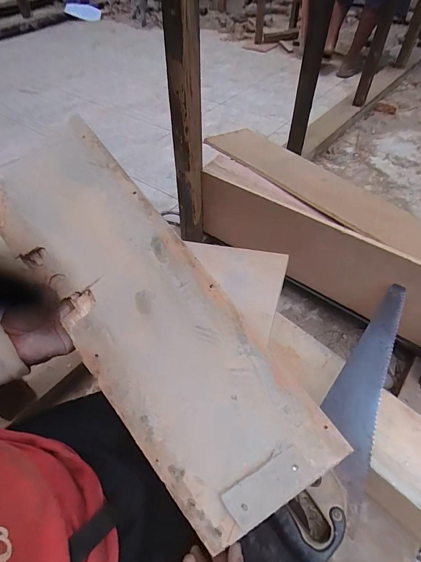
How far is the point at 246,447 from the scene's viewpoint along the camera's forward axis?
372 mm

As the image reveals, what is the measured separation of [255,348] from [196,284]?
11.0 centimetres

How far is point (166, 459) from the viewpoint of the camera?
38.1 cm

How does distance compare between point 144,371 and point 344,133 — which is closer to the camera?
point 144,371

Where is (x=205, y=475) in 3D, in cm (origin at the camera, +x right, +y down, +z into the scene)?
(-0.7, 23.0, 37.2)

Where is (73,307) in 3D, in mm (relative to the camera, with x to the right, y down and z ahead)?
(-188, 37, 437)

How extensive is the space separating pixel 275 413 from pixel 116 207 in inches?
13.53

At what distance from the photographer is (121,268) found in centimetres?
43.7

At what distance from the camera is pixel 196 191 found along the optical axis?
2.732ft

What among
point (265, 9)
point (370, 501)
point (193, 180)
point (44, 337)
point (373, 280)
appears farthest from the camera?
point (265, 9)

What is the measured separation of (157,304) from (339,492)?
15.61 inches

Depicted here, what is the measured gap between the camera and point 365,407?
0.535 meters

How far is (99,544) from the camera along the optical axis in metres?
0.312

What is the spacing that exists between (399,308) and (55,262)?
0.599 meters

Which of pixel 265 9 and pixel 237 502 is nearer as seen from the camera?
pixel 237 502

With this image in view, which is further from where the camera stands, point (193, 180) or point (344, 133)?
point (344, 133)

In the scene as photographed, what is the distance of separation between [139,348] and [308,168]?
0.846 meters

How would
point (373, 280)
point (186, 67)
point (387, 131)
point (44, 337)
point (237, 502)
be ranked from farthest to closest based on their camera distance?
point (387, 131) → point (373, 280) → point (186, 67) → point (44, 337) → point (237, 502)

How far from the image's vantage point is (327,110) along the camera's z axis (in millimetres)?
1669

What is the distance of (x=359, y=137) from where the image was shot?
1.512m

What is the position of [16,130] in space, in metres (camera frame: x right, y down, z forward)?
(-0.888, -0.686, 1.481)

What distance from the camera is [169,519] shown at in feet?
1.313

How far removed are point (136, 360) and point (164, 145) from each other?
121.0 centimetres
